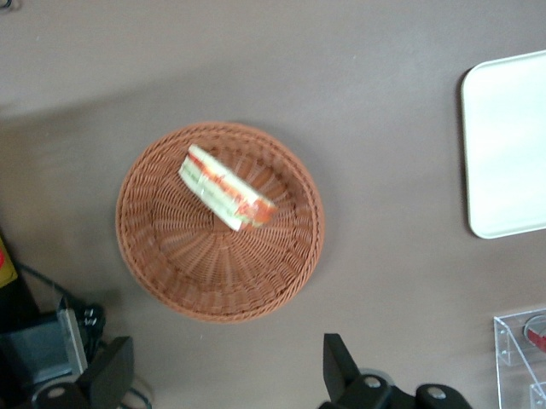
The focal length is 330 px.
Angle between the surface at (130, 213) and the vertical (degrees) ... 47°
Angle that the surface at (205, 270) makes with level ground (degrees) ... 8°
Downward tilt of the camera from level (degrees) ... 81°
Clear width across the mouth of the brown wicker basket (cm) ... 26.3 cm
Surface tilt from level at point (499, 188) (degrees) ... 1°
